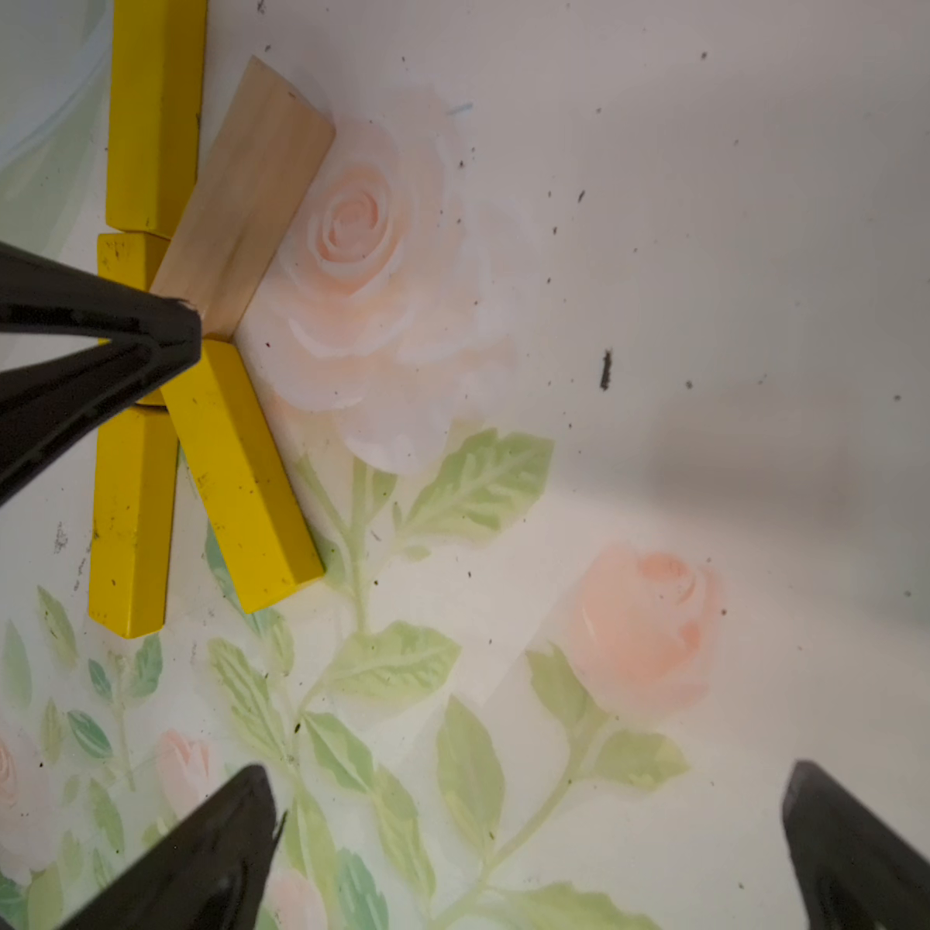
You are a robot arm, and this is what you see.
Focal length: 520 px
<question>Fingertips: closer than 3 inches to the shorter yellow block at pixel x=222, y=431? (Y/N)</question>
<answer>N</answer>
